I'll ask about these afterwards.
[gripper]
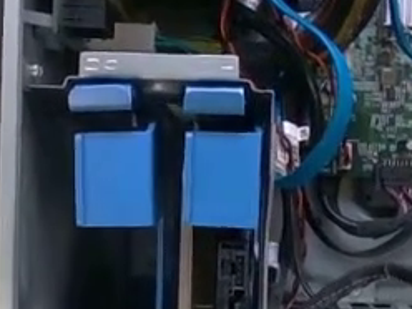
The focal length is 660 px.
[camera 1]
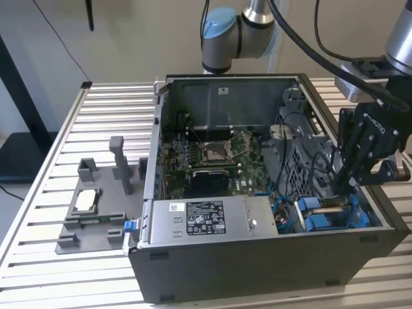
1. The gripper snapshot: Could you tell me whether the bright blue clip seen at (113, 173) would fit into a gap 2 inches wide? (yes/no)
Yes
